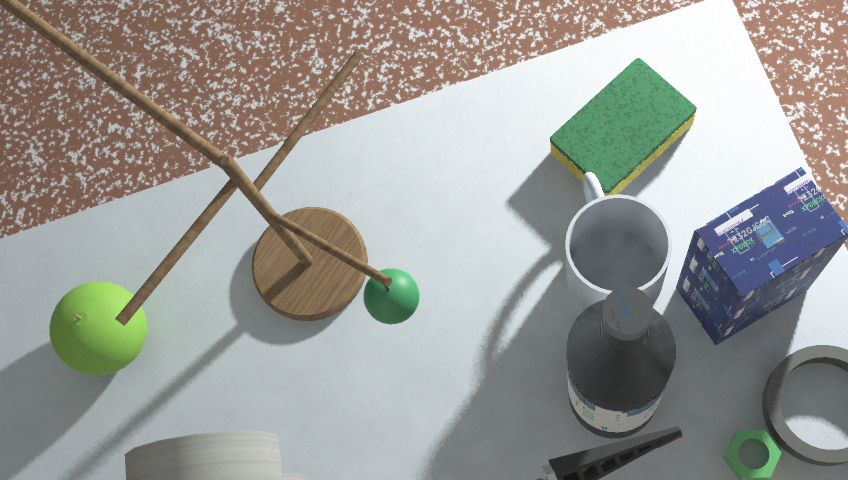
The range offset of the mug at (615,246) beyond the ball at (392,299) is 0.166 meters.
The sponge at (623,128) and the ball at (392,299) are 0.299 meters apart.
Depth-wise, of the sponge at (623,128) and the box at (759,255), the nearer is the box.
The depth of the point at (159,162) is 2.086 meters.
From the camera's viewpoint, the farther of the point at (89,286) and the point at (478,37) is the point at (478,37).
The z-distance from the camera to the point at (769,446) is 0.896 meters.
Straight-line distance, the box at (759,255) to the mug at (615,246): 0.196 meters.
